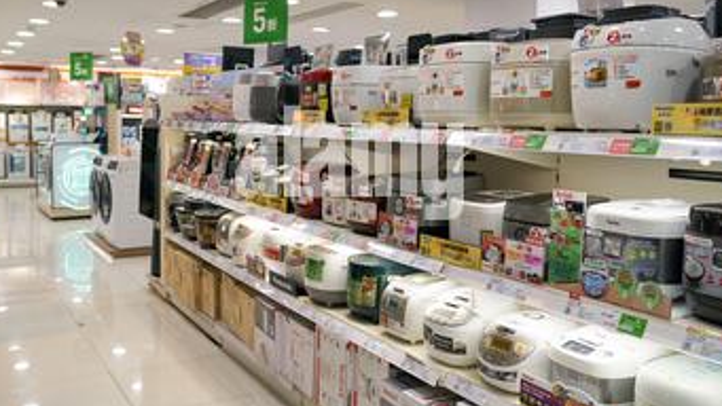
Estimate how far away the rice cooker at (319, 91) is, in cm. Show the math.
Opposite edges: (325, 67), (327, 122)
Real size ≈ 24.8 cm
Size in pixels = √((327 - 325)² + (122 - 67)²) = 55 px
Focal length ≈ 660 px
Distance = focal length × real size / size in pixels = 660 × 24.8 / 55 = 297.6 cm
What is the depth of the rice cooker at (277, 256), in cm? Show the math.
Opposite edges: (282, 230), (283, 276)
Real size ≈ 24.2 cm
Size in pixels = √((283 - 282)² + (276 - 230)²) = 46 px
Distance = focal length × real size / size in pixels = 660 × 24.2 / 46 = 347.2 cm
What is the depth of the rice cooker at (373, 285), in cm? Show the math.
Opposite edges: (373, 254), (373, 324)
Real size ≈ 28.8 cm
Size in pixels = 324 - 254 = 70 px
Distance = focal length × real size / size in pixels = 660 × 28.8 / 70 = 271.5 cm
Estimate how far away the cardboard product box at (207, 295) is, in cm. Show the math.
Opposite edges: (210, 265), (208, 317)
Real size ≈ 34.1 cm
Size in pixels = √((210 - 208)² + (317 - 265)²) = 52 px
Distance = focal length × real size / size in pixels = 660 × 34.1 / 52 = 432.8 cm
